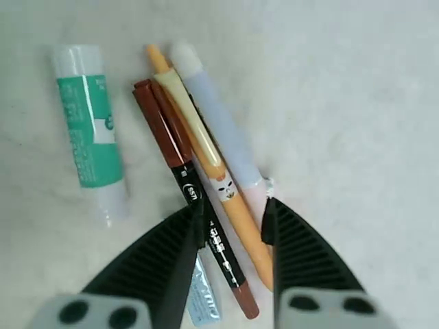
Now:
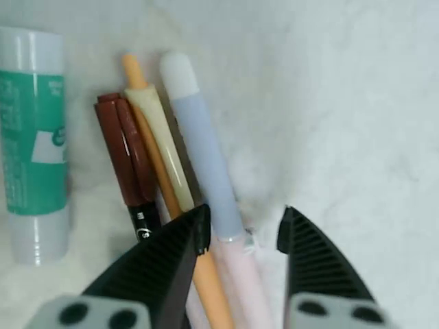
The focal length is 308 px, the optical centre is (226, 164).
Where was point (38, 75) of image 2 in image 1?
[87, 76]
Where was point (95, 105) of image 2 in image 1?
[133, 91]
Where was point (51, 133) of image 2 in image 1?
[103, 120]
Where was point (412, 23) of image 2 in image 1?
out of view
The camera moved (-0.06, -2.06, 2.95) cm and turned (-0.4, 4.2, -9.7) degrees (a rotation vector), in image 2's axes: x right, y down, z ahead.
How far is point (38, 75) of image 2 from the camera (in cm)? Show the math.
Same point in image 1: (87, 76)
Lens distortion: small
Corrected for the turn = (87, 76) rotated by (0.4, -4.2, 9.7) degrees = (77, 46)
Parallax in x = 77 - 38 = 39 px
Pixels from centre = 77 - 226 = -149 px
Depth = (focal length * move right - pixels from centre * move ahead) / parallax = (308 * (-0.06) - (-149) * 2.95) / 39 = (-18.48 - (-439.55)) / 39 = 421.07 / 39 = 10.8 cm
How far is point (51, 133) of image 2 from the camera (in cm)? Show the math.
Same point in image 1: (103, 120)
Lens distortion: small
Corrected for the turn = (103, 120) rotated by (0.4, -4.2, 9.7) degrees = (86, 94)
Parallax in y = 94 - 133 = -39 px
Pixels from centre = 94 - 164 = -70 px
Depth = (focal length * move down - pixels from centre * move ahead) / parallax = (308 * (-2.06) - (-70) * 2.95) / (-39) = (-634.48 - (-206.5)) / (-39) = -427.98 / (-39) = 11.0 cm
